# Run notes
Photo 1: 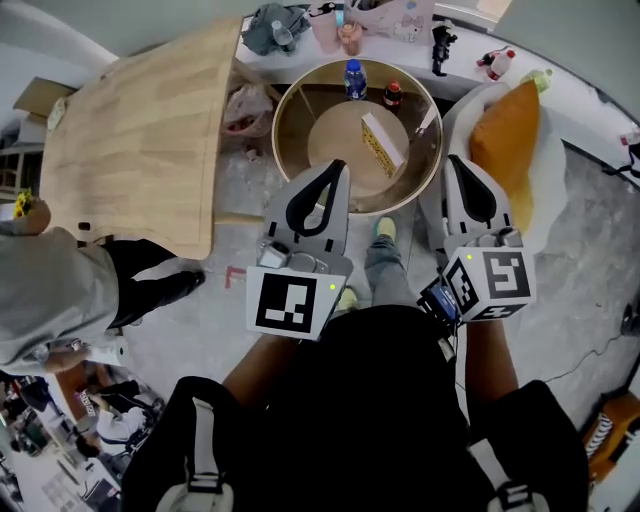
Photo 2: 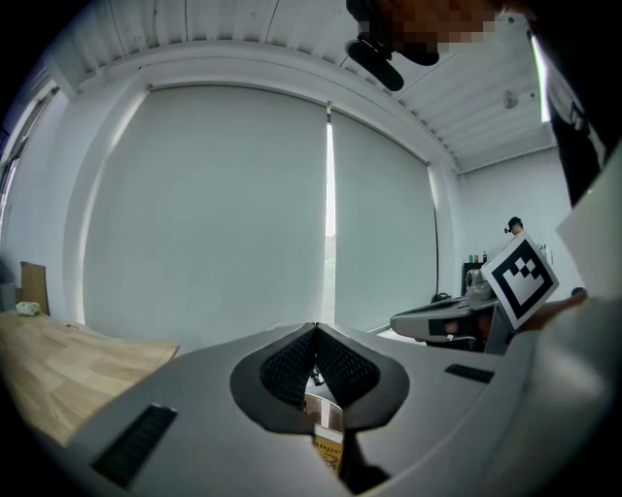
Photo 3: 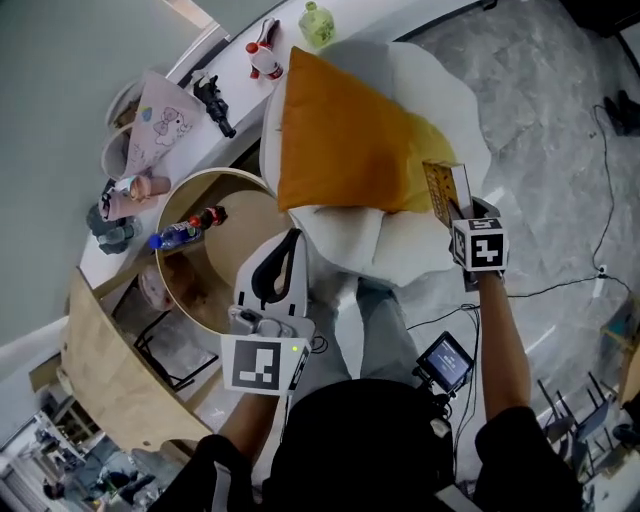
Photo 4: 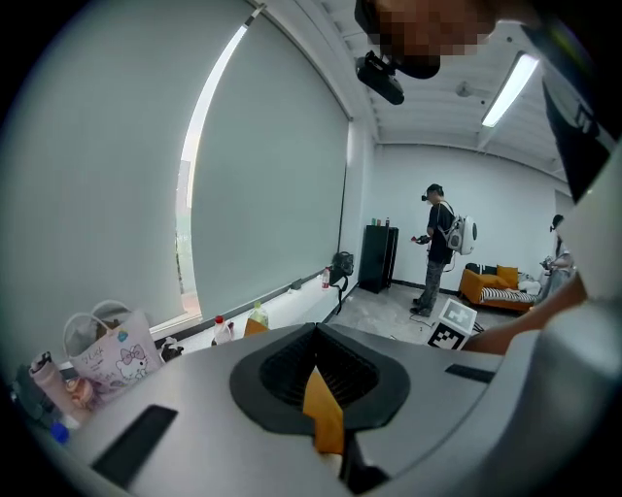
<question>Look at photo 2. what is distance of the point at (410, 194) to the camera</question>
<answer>approx. 1.45m</answer>
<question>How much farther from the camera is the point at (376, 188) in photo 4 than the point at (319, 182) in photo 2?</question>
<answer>1.51m</answer>
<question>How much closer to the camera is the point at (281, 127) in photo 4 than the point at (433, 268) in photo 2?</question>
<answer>0.83m</answer>
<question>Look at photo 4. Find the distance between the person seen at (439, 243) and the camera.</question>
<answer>approx. 1.31m</answer>
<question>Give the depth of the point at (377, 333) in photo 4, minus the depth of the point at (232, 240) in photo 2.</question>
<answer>0.46m</answer>
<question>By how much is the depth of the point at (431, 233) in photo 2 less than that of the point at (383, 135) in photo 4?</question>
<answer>0.57m</answer>
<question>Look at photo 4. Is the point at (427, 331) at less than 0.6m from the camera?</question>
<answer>nope</answer>
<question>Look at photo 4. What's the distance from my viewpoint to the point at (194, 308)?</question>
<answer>approx. 0.61m</answer>
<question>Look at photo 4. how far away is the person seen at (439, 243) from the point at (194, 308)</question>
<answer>approx. 2.15m</answer>
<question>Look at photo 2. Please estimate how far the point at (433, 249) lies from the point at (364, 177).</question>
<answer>approx. 1.38m</answer>
